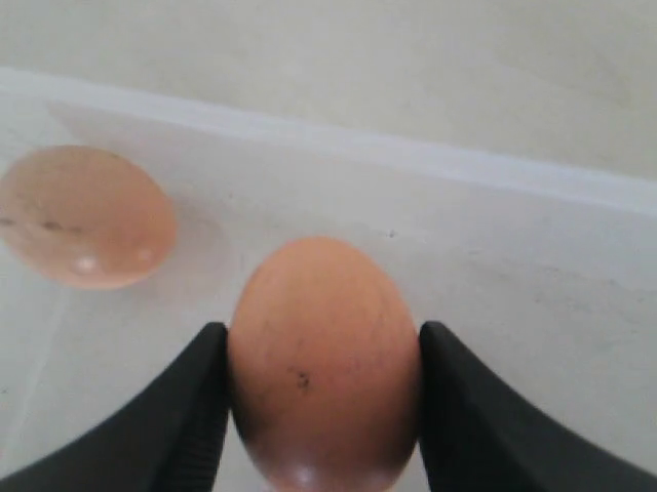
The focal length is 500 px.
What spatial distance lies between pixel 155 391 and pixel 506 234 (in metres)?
0.12

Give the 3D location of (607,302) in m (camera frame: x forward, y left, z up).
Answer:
(0.149, -0.082, -0.022)

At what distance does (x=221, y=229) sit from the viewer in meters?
0.18

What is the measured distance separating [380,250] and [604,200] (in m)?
0.07

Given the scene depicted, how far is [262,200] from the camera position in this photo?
0.598ft

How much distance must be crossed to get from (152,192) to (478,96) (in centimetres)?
11.1

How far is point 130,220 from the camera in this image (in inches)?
5.89

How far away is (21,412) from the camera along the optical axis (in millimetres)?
186

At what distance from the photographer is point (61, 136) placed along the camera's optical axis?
0.21m

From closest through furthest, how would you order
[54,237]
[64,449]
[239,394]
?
[64,449] < [239,394] < [54,237]

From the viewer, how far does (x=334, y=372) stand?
96 mm

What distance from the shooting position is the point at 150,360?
0.585 feet

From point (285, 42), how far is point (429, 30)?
5.4 cm

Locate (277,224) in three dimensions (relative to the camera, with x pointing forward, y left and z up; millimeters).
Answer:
(179, 17, 0)

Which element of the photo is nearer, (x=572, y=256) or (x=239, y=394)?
(x=239, y=394)

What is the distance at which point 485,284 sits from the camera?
0.517ft

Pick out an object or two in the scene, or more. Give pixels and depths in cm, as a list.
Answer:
- brown egg (323, 360): 9.6 cm

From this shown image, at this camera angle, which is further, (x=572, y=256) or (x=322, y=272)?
(x=572, y=256)
